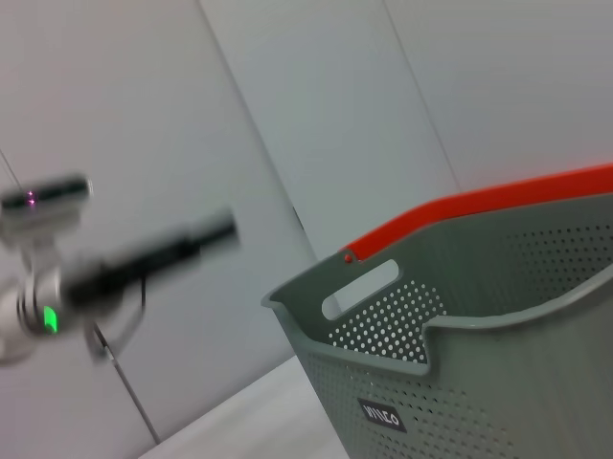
How much farther the point at <225, 158> is than the red strip at <479, 207> from the camera: 35 cm.
As for the storage bin at <498, 325> and the point at <489, 225>, the farther away is the point at <489, 225>.
The z-distance from the camera to the point at <442, 216> is 68 cm.
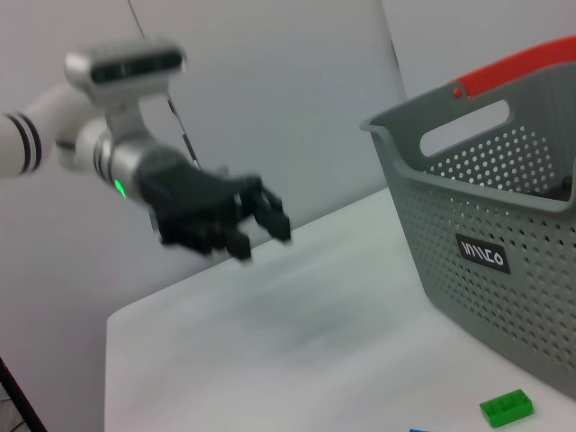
How much farther the point at <151, 234> is than the green block at <506, 407> from the camera: 50 cm.
As for the point at <224, 49> and the bin at <485, 207>, the farther away is the point at <224, 49>.
The z-distance from the camera to the point at <101, 260> is 87 cm.
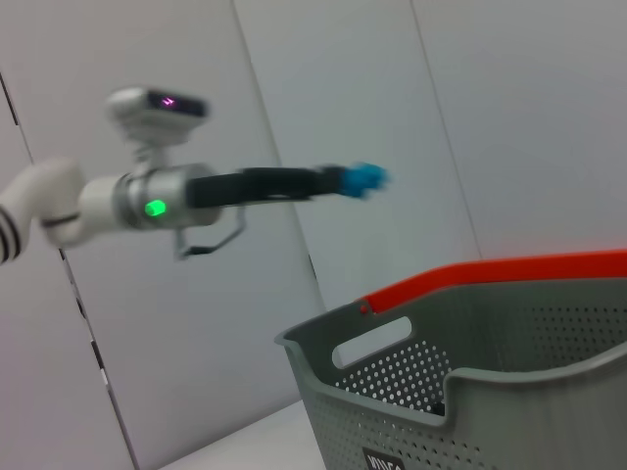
How much farther the point at <215, 41> is than the point at <395, 286> from the camera: 32 cm.
As for the point at <267, 228> and the point at <464, 433>, the farther away is the point at <267, 228>.
The z-distance from the camera to the point at <408, 123> is 77 cm.
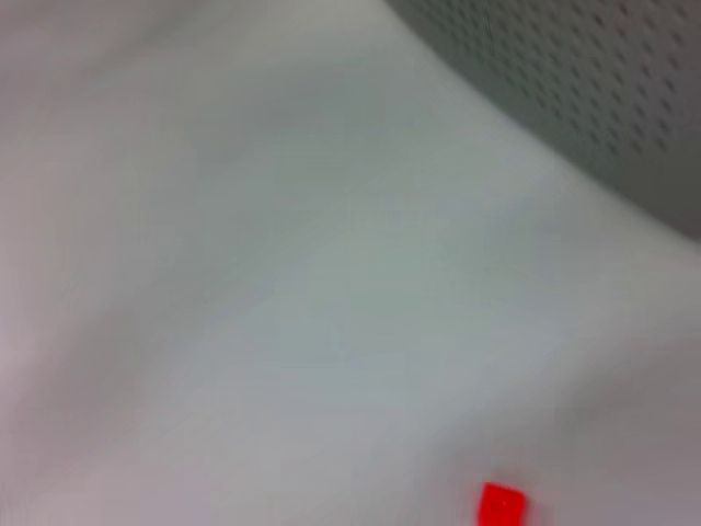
As for the point at <4, 76> and the point at <502, 135>, the farther away is the point at <4, 76>.
The z-distance from the camera to the point at <277, 156> is 37 cm.
